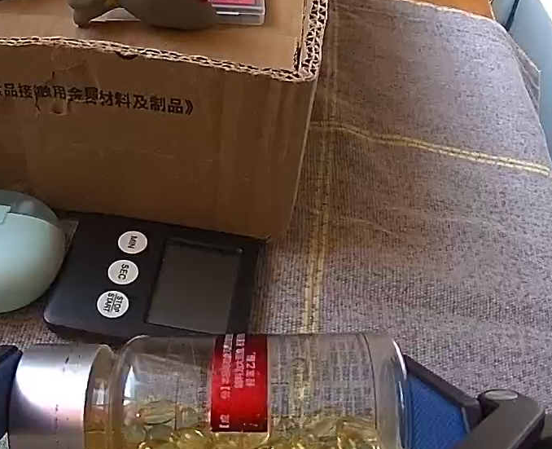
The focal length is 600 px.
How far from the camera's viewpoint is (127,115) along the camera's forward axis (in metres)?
0.189

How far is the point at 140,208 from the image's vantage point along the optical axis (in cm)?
22.0

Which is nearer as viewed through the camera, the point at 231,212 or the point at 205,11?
the point at 231,212

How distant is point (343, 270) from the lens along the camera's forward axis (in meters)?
0.232

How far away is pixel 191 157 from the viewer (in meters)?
0.200

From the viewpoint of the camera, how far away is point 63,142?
0.199 m

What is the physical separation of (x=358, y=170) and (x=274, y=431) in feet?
0.575

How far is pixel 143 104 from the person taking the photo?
0.186 meters

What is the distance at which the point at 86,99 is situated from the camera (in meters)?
0.185

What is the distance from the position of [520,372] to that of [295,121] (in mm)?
125

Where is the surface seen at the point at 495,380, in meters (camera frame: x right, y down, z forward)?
(0.081, 0.057, 0.207)

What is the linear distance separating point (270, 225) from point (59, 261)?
77 millimetres

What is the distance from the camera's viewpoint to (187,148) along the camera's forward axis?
0.197 m

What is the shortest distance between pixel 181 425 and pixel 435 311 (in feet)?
0.450

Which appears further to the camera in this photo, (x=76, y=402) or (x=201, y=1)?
(x=201, y=1)

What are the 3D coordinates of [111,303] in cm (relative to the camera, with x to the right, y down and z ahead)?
(-5.5, 2.7, 19.9)

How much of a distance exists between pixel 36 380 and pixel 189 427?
0.112 feet

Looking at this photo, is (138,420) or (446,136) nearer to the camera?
(138,420)

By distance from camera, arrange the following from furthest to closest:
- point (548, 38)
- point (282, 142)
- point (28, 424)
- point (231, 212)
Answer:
point (548, 38)
point (231, 212)
point (282, 142)
point (28, 424)

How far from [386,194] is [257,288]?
7.9 cm

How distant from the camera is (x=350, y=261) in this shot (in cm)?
23.5

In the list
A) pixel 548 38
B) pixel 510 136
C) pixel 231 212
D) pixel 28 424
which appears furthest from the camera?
pixel 548 38

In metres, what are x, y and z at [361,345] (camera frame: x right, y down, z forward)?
(0.018, 0.026, 0.128)
